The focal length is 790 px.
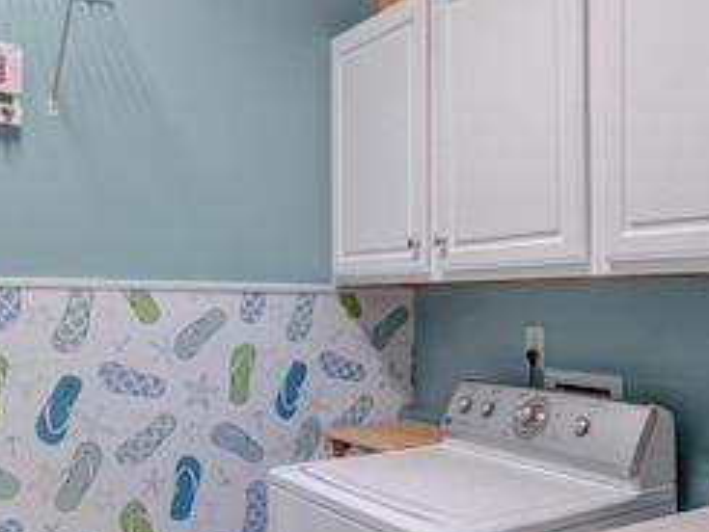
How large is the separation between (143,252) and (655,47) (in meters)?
1.39

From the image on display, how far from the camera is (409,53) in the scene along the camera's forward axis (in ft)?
6.68

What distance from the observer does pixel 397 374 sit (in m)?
2.54

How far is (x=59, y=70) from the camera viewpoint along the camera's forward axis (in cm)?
207

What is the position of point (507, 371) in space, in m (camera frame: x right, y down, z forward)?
(0.44, 0.30, 2.14)

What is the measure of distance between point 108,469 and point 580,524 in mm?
1239

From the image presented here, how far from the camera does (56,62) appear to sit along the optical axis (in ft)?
6.81

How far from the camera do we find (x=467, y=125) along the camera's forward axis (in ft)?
5.98

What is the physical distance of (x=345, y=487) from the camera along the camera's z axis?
164 centimetres

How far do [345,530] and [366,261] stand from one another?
0.88 m

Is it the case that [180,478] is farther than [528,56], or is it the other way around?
[180,478]

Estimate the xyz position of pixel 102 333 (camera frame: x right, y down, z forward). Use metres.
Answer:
(-0.62, 0.18, 2.08)

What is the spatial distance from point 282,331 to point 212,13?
91 cm

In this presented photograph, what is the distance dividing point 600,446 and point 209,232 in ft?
4.02

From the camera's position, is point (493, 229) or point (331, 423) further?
point (331, 423)

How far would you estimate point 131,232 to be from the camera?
215 centimetres

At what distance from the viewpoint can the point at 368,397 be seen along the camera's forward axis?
97.7 inches

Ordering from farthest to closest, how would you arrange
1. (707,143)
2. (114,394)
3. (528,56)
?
(114,394) > (528,56) > (707,143)

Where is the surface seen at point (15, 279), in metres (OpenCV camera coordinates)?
(-0.79, 0.04, 1.99)

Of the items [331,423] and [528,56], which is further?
[331,423]

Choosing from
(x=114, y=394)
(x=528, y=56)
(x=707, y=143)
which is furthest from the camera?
(x=114, y=394)

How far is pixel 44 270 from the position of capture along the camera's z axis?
2.04 m

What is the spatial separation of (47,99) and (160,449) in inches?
36.4
